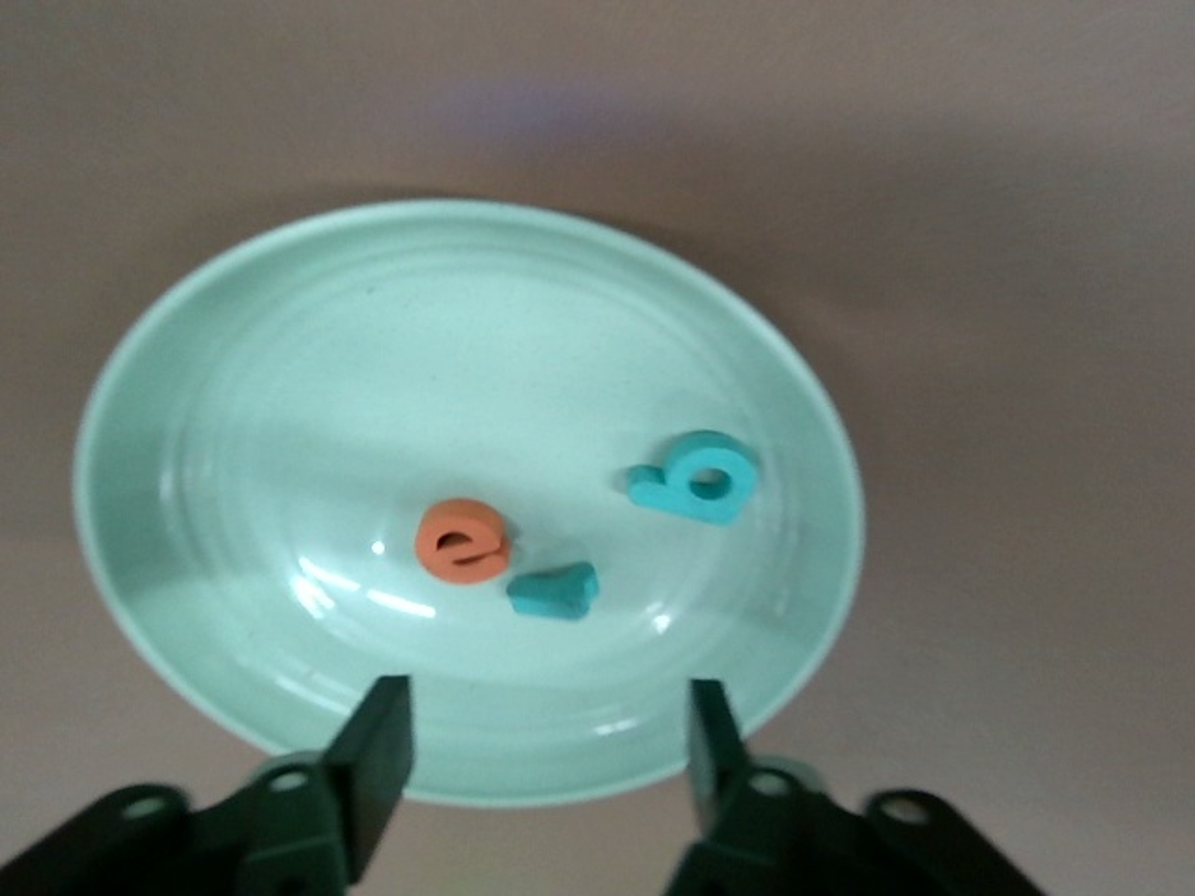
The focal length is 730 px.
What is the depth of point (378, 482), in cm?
20.0
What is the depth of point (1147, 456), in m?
0.203
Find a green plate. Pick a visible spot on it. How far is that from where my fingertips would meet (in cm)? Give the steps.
Where the fingertips would meet: at (554, 713), depth ≈ 16.4 cm
Green plate: at (168, 392), depth ≈ 17.0 cm
Forward = object depth - fingertip depth = 17.0 - 16.4 = 0.6 cm
Right of the fingertips ≈ -9.2 cm
Down from the fingertips ≈ -7.4 cm
Distance = sqrt(forward^2 + right^2 + down^2) = sqrt(0.6^2 + (-9.2)^2 + (-7.4)^2) = 11.8 cm
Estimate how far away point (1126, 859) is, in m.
0.310
